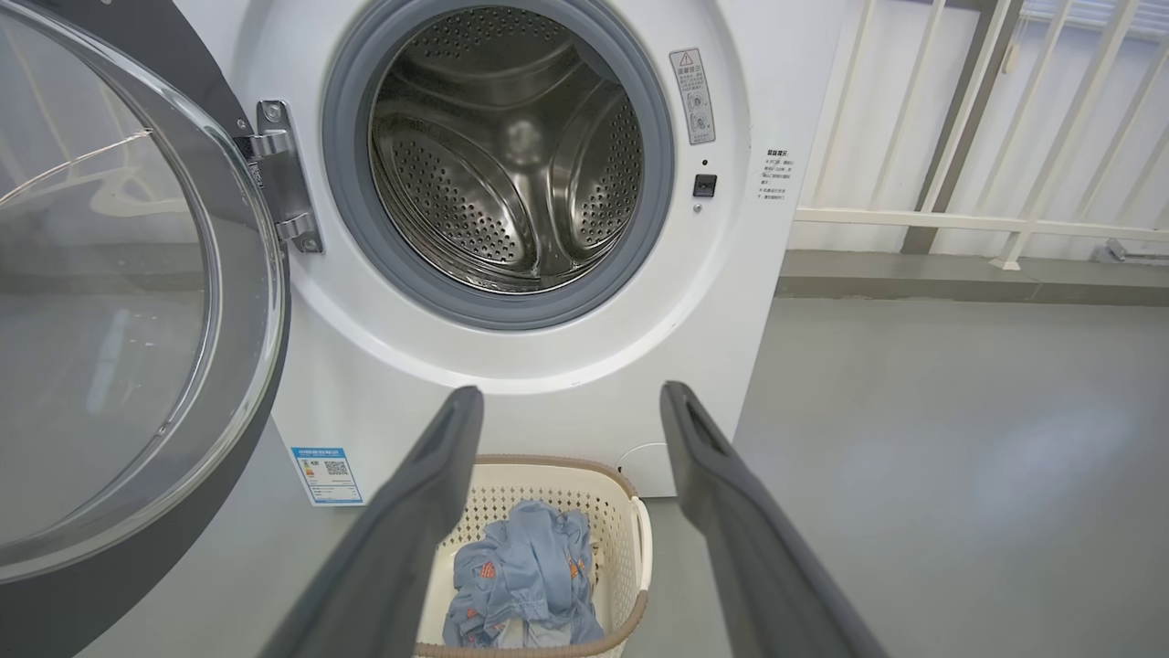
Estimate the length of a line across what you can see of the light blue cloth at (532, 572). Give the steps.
True size ≈ 14.1 cm
Edges: (454, 575), (591, 570)
Size in the image = √((591 - 454)² + (575 - 570)²) = 137 px
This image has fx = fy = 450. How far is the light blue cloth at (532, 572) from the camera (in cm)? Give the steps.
Depth = focal length × true size / size in the image = 450 × 14.1 / 137 = 46.3 cm
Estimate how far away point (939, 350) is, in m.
1.073
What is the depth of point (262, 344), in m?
0.288
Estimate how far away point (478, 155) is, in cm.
72.7
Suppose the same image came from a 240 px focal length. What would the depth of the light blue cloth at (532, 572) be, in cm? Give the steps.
Depth = focal length × true size / size in the image = 240 × 14.1 / 137 = 24.7 cm
